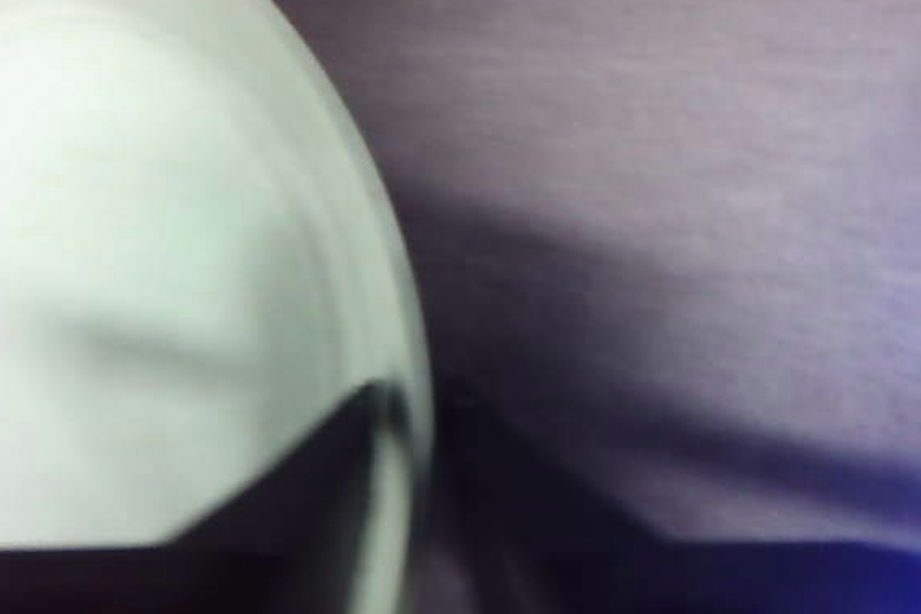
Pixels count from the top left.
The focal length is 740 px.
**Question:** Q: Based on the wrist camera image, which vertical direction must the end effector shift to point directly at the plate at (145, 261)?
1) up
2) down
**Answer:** 1

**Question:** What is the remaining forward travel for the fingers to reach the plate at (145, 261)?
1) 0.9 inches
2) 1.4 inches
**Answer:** 1

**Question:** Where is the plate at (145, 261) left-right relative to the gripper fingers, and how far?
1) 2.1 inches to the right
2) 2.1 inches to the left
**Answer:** 2

